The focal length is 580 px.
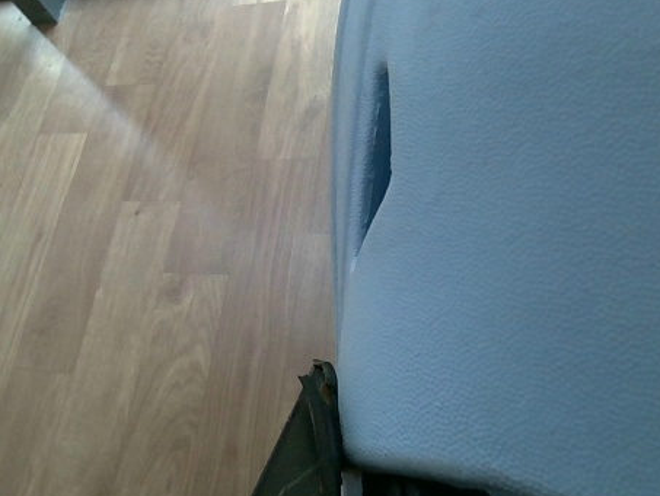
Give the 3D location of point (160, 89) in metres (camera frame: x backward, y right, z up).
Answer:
(-0.880, -0.260, 0.243)

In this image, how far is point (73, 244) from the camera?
2.611 feet

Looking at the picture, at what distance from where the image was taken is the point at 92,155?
0.858m

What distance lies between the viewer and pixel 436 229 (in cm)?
7.3

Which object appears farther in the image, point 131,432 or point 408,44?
point 131,432

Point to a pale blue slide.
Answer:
(554, 190)

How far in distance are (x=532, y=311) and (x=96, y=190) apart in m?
0.849

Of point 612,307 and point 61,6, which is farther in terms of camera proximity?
point 61,6

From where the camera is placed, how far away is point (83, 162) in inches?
33.70

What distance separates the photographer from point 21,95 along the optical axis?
0.950 m

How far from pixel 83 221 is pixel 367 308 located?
81.3 centimetres

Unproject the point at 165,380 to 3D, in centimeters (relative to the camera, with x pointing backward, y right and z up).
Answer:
(-67.5, -19.5, -15.6)

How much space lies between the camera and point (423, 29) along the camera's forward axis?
0.082 metres

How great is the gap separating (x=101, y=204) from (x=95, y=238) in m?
0.053

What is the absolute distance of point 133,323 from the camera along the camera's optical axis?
2.359 feet

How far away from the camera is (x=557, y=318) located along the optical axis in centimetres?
6.4

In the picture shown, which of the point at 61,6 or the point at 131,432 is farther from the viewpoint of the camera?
the point at 61,6

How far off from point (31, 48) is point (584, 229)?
44.77 inches
